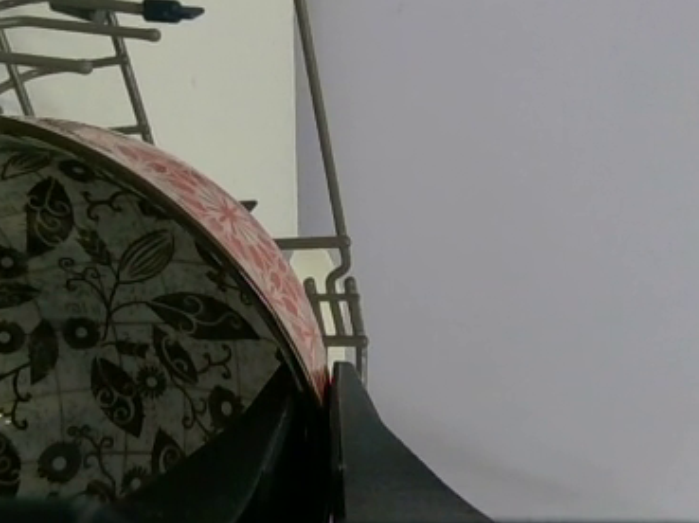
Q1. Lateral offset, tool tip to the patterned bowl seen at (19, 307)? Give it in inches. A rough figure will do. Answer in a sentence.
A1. The left-right offset of the patterned bowl seen at (19, 307) with respect to the end effector is 3 in left.

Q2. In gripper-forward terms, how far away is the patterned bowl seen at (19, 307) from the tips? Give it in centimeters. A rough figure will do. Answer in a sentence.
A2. Ignoring sideways offset, the patterned bowl seen at (19, 307) is ahead of the fingertips along the approach axis by 3 cm.

